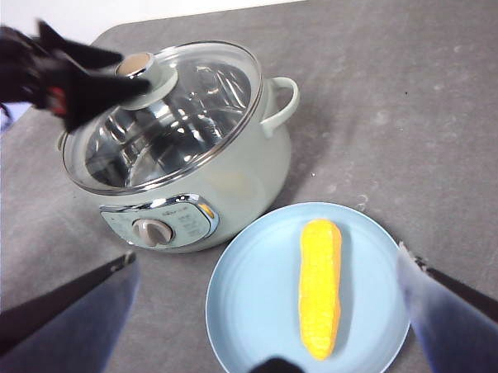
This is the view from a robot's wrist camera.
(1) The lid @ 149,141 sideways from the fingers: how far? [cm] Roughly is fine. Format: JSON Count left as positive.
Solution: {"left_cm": 16}
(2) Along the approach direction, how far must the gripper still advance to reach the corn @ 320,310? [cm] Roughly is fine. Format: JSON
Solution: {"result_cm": 15}
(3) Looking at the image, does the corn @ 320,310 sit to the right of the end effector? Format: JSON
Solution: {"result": true}
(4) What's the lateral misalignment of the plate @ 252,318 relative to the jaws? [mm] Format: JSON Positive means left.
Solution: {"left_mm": 18}
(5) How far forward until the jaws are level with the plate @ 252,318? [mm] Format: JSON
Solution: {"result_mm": 188}
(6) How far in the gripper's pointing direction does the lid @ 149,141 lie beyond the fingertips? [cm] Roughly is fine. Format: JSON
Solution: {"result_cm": 37}
